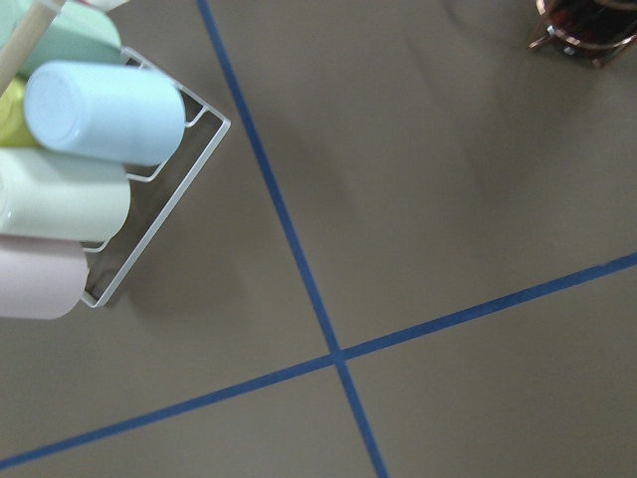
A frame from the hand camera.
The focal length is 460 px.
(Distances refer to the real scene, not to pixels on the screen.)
The distance separating point (x=72, y=195) and point (x=547, y=102) is roughly 37.6 centimeters.
The distance separating point (x=26, y=141) and point (x=97, y=270) is roughly 17.8 centimeters.
The distance separating point (x=33, y=218) and point (x=425, y=103) is roughly 31.6 centimeters.
The depth of point (x=33, y=218) is 31.0 centimeters.
